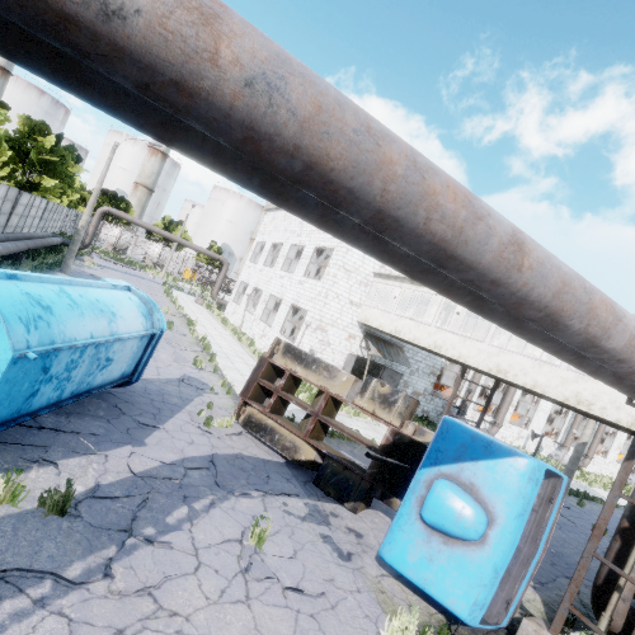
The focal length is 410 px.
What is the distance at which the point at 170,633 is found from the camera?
4764 millimetres

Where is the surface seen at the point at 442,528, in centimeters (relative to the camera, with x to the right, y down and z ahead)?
(206, 346, 650)

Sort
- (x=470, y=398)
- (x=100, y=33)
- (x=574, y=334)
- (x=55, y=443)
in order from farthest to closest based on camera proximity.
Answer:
(x=470, y=398), (x=55, y=443), (x=574, y=334), (x=100, y=33)

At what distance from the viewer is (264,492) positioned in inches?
347

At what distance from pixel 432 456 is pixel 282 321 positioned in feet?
65.5

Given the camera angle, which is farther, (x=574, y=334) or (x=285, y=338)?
(x=285, y=338)

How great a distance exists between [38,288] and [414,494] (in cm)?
733

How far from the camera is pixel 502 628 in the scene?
7.42 m

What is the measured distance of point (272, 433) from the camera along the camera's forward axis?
37.4 feet

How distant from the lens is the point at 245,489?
8.74m

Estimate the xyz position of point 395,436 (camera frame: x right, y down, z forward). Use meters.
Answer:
(1.91, 2.89, 9.73)

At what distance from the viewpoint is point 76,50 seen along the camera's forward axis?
6.25ft

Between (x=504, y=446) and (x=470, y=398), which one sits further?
(x=470, y=398)

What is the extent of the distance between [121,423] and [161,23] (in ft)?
30.6

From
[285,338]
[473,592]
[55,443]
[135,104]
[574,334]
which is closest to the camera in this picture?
[135,104]

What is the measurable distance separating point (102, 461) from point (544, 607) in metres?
9.93

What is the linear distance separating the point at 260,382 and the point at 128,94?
390 inches

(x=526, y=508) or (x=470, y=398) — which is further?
(x=470, y=398)

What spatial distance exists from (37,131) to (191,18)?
4716 cm

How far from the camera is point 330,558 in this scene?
7485mm

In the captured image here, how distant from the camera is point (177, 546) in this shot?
6.16 metres

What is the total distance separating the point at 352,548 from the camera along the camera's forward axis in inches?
320

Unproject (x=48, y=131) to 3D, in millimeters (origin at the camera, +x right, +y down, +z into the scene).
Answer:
(-25074, -17378, 39470)
